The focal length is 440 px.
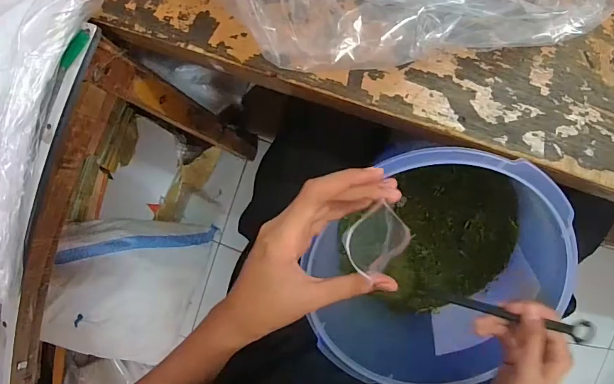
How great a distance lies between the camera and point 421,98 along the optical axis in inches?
13.28

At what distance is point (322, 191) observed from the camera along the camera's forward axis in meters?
0.262

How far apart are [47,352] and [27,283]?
90.3 centimetres

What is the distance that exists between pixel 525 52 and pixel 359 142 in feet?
0.875

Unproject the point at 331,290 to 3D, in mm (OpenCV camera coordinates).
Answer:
(15, 64, 278)

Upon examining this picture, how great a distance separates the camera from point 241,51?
0.352 meters

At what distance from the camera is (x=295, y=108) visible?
536 millimetres

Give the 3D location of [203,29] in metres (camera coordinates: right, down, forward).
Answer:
(-0.093, -0.139, 0.355)

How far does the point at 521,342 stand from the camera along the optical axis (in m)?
0.306

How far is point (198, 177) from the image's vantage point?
110.6cm

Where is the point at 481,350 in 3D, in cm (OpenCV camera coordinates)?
(19.3, 18.9, 44.9)

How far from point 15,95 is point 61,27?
76 millimetres

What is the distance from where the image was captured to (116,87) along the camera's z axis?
424 mm

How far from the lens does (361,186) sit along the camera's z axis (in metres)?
0.264

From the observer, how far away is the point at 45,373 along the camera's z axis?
3.441 ft
